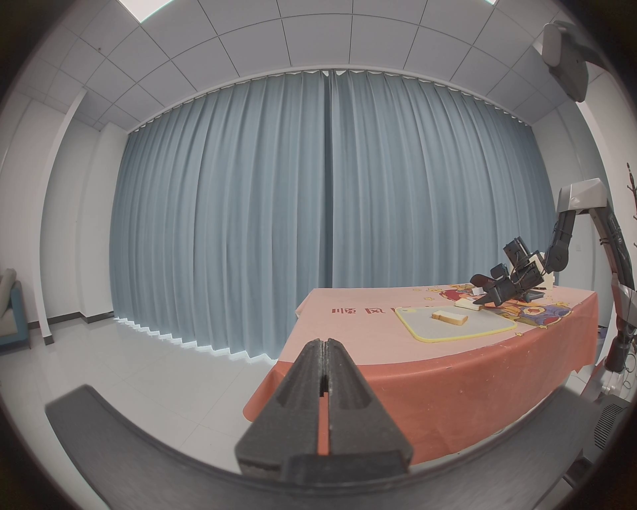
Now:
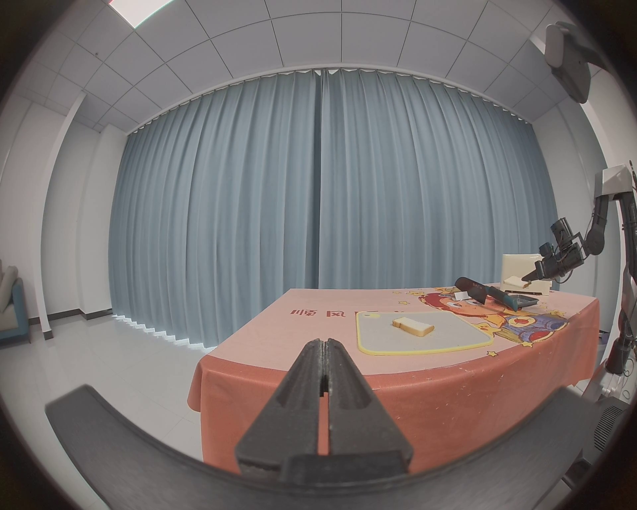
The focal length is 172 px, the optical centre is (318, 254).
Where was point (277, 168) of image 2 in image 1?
[288, 168]
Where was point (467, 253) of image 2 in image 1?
[472, 252]
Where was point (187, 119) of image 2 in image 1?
[192, 118]
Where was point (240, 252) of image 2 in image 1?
[250, 252]
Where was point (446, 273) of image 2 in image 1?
[453, 271]
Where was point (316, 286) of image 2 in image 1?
[331, 285]
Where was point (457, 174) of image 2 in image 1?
[462, 176]
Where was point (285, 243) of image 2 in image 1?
[298, 243]
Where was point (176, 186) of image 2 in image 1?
[182, 185]
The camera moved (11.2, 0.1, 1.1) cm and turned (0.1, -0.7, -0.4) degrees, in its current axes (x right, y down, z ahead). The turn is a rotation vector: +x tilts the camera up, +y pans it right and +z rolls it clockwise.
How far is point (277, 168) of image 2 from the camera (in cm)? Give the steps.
Same point in image 1: (288, 168)
Lens distortion: too large to triangulate
Depth: about 129.0 cm
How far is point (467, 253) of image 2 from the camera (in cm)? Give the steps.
Same point in image 1: (472, 252)
Lens distortion: too large to triangulate
Depth: about 116.9 cm
